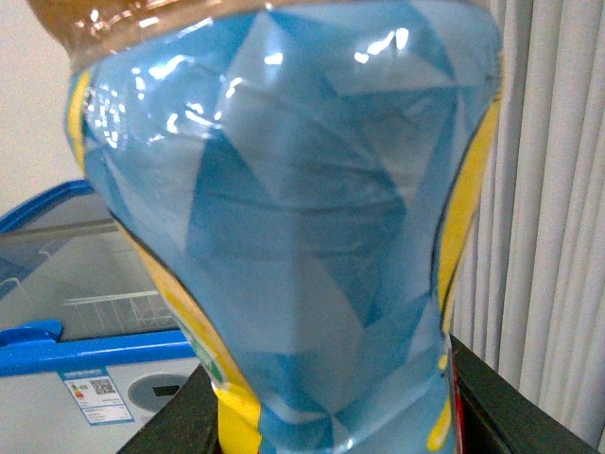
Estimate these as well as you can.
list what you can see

shiny patterned package, dark gripper fingers, blue-trimmed glass-topped case, QR code label, pale pleated curtain

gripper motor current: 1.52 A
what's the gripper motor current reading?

1.52 A

Looking from the camera, how much further away is pixel (579,43) than pixel (220,389)?

27cm.

Give me the range from the camera to pixel (129,362).

50cm.

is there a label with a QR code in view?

yes, there is

For this image, determine the depth of the point located at (302,217).

6cm.

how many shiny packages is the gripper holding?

It's holding one package.

Can you tell how far pixel (588,314) is from the camera?

39cm.

